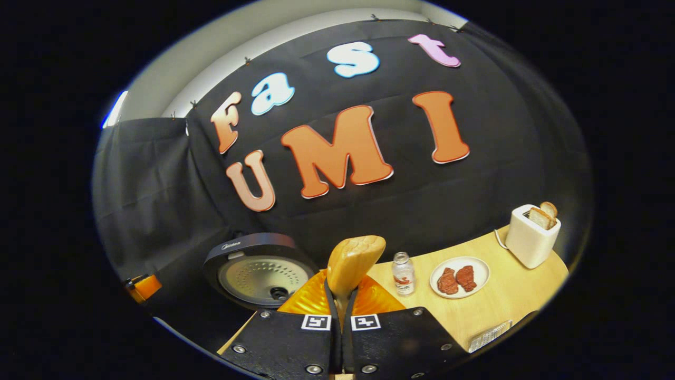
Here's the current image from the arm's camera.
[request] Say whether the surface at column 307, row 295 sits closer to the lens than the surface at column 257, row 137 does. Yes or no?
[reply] yes
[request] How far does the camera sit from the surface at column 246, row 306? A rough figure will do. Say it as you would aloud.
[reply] nine inches
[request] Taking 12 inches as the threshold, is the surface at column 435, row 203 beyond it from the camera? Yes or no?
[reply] yes
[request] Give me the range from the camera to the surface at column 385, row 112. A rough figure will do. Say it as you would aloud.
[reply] twenty inches
